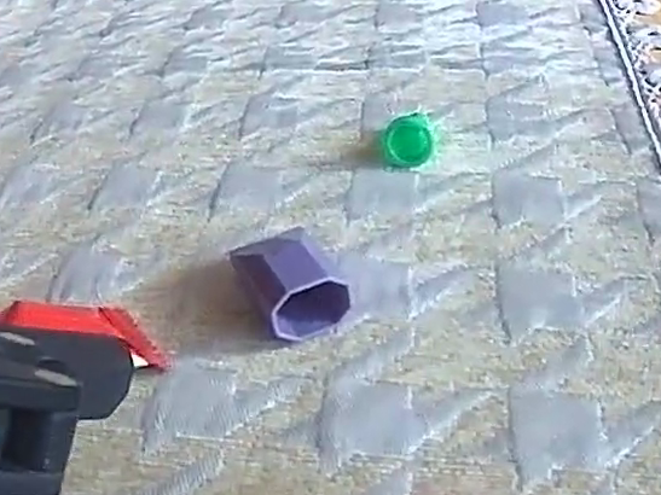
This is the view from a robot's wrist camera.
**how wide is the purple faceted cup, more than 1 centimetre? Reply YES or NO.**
YES

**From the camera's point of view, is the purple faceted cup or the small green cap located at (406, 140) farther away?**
the small green cap

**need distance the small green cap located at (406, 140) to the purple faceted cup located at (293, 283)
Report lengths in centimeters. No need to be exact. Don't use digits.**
eight centimetres

